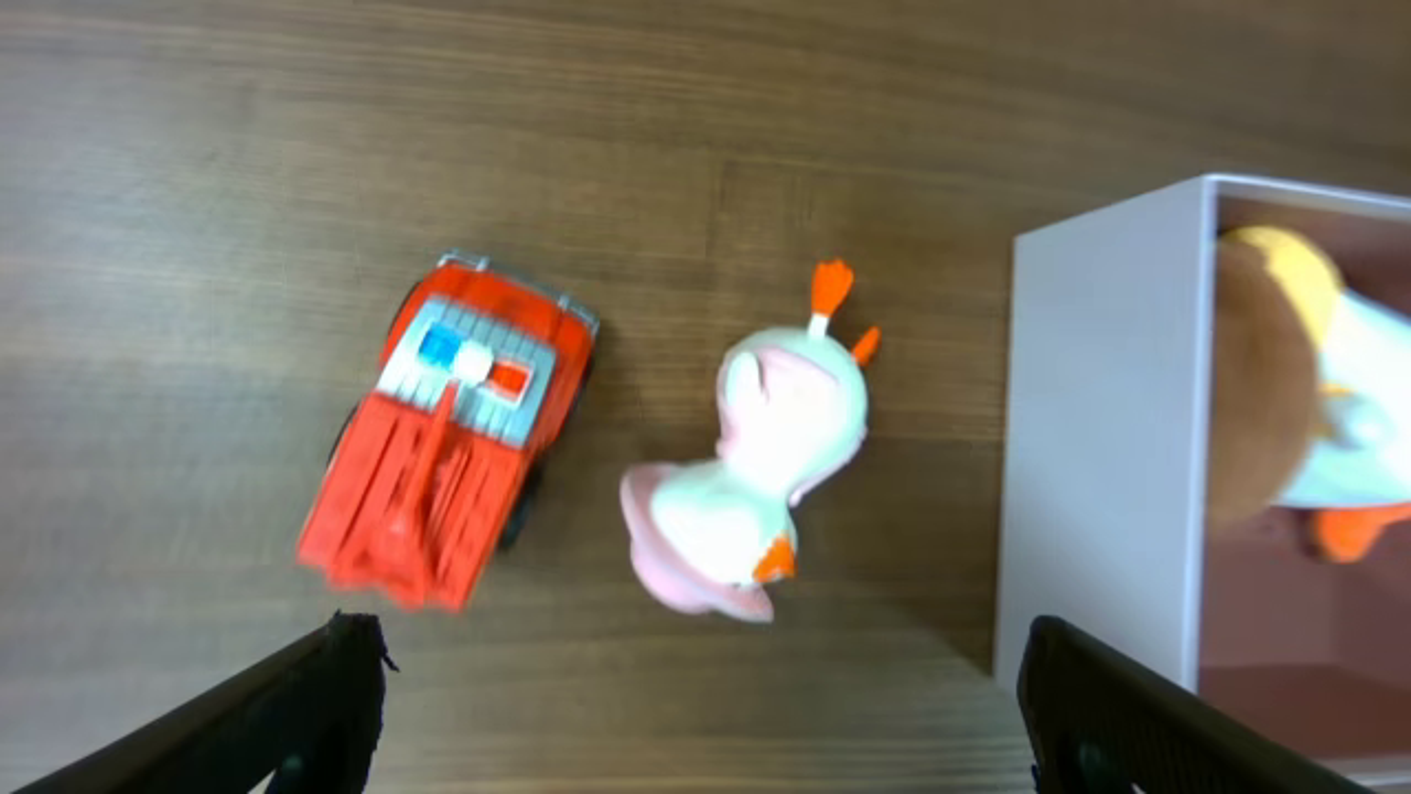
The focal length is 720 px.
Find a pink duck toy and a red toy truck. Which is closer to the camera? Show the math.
Pink duck toy: at (702, 508), depth ≈ 22.7 cm
Red toy truck: at (457, 420), depth ≈ 18.7 cm
Compare the depths: 18.7 < 22.7
Answer: red toy truck
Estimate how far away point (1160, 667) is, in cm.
21.5
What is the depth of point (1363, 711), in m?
0.307
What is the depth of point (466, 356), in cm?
18.4
